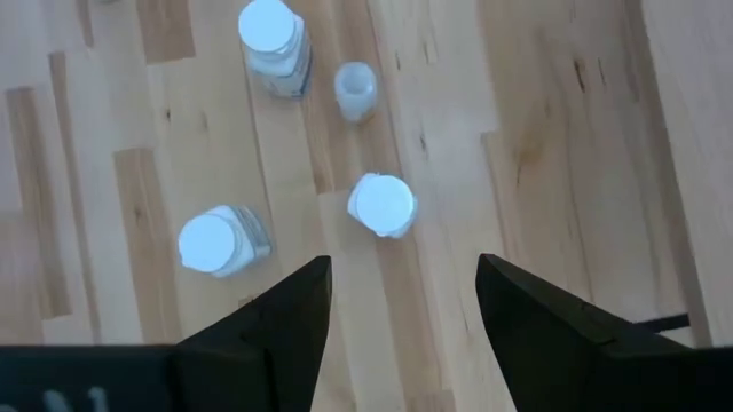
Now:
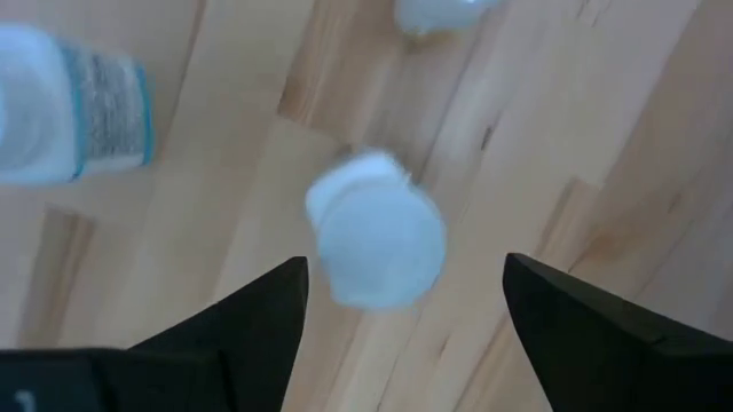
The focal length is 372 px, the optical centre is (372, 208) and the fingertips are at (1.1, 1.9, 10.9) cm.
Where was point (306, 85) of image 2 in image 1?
[323, 171]
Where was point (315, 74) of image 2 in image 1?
[324, 164]
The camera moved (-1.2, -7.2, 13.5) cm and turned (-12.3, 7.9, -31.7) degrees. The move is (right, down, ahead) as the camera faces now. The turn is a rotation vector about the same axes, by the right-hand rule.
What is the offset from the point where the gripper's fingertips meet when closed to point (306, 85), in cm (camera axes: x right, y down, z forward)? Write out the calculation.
In image 1: (323, 171)
Lens distortion: small
With the camera's turn undone = (323, 171) rotated by (12.3, -7.9, 31.7) degrees = (320, 53)
Parallax in y = 53 − 85 = -32 px
Pixels from centre = 53 − 208 = -155 px
Depth = (focal length × move down − pixels from centre × move ahead) ÷ parallax = (372 × (-7.2) − (-155) × 13.5) ÷ (-32) = (-2678.4 − (-2092.5)) ÷ (-32) = -585.9 ÷ (-32) = 18.3 cm
Right of the camera = (x − centre x) × depth ÷ focal length = (306 − 372) × 18.3 ÷ 372 = -3.2 cm
Down from the camera = (y − centre y) × depth ÷ focal length = (85 − 208) × 18.3 ÷ 372 = -6.1 cm
Offset = (right, down, depth) − fingertips = (-3.2, -6.1, 18.3) − (1.1, 1.9, 10.9) = (-4.3, -8.0, 7.4) cm
Would closing now pinch that exact spot? no
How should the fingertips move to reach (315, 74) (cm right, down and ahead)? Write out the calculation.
In image 1: (324, 164)
Lens distortion: small
With the camera's turn undone = (324, 164) rotated by (12.3, -7.9, 31.7) degrees = (325, 46)
Parallax in y = 46 − 74 = -28 px
Pixels from centre = 46 − 208 = -162 px
Depth = (focal length × move down − pixels from centre × move ahead) ÷ parallax = (372 × (-7.2) − (-162) × 13.5) ÷ (-28) = (-2678.4 − (-2187)) ÷ (-28) = -491.4 ÷ (-28) = 17.6 cm
Right of the camera = (x − centre x) × depth ÷ focal length = (315 − 372) × 17.6 ÷ 372 = -2.7 cm
Down from the camera = (y − centre y) × depth ÷ focal length = (74 − 208) × 17.6 ÷ 372 = -6.3 cm
Offset = (right, down, depth) − fingertips = (-2.7, -6.3, 17.6) − (1.1, 1.9, 10.9) = (-3.8, -8.2, 6.7) cm
Would closing now pinch that exact spot? no
